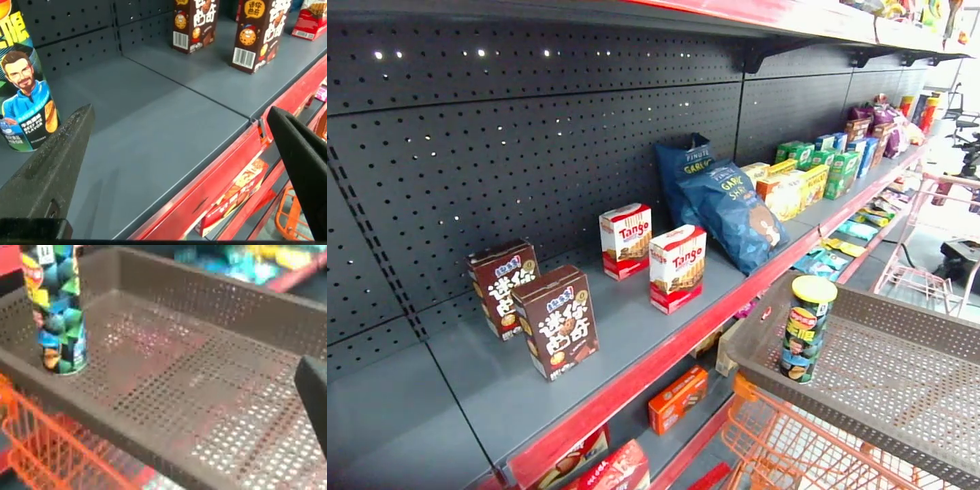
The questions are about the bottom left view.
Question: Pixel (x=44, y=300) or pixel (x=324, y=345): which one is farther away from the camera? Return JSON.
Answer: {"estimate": "pixel (x=324, y=345)"}

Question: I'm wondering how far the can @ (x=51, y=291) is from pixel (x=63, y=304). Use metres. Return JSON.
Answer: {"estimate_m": 0.025}

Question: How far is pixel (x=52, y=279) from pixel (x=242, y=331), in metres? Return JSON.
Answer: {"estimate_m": 0.297}

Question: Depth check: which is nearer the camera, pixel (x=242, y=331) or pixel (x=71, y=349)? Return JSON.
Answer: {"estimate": "pixel (x=71, y=349)"}

